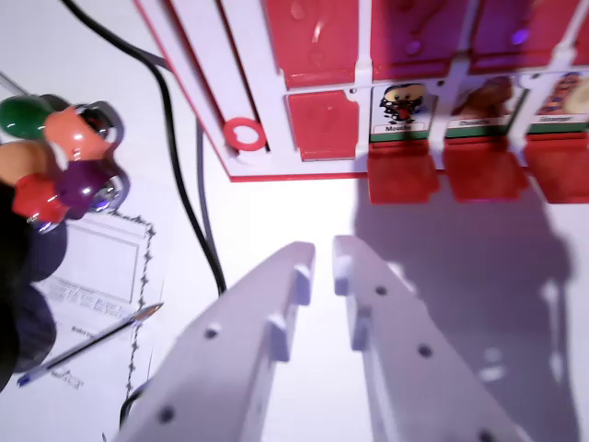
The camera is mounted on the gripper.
From where the camera stands, is point (25,284) or point (133,157) closer?

point (133,157)

Looking at this photo, would you say point (167,175) is nearer to the camera than point (536,61)? Answer yes or no.

no

What's the as-the-crow-flies distance from point (25,284) to point (536,61)? Spell it out.

thirty-one centimetres

Work out how far point (190,239) is from the camera's viewpoint. Spell it out.

nineteen centimetres

Guess how far point (554,329) is from the lens. Spell it out.

sixteen centimetres

